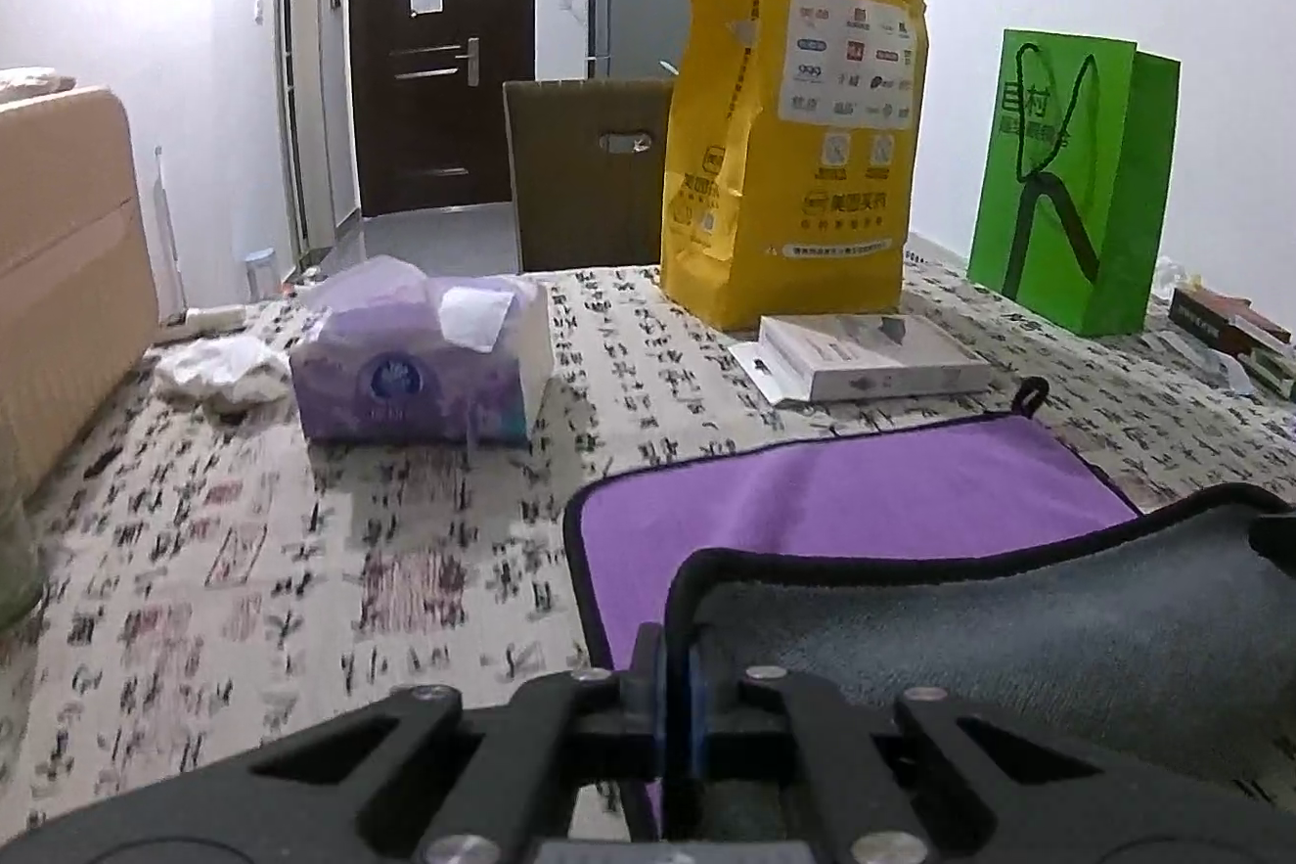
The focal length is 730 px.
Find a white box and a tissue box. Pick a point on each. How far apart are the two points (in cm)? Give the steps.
White box: at (842, 354), depth ≈ 44.2 cm
Tissue box: at (402, 354), depth ≈ 35.4 cm
Gap across the image ≈ 24.3 cm
Depth gap = 44.2 − 35.4 = 8.8 cm
Straight-line distance = √(gap across the image² + depth gap²) = √(24.3² + 8.8²) = 25.8 cm
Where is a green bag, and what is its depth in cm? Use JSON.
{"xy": [1076, 177], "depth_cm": 54.1}
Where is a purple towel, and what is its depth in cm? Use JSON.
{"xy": [967, 486], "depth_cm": 34.9}
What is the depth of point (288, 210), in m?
3.001
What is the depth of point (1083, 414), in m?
0.439
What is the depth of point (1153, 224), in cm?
53.8
